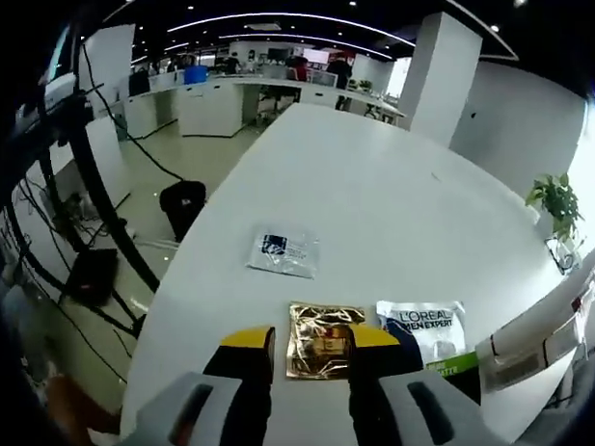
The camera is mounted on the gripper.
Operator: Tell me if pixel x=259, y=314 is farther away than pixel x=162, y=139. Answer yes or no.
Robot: no
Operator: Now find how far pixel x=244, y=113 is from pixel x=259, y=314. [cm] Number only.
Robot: 286
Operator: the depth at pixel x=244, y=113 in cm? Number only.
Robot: 243
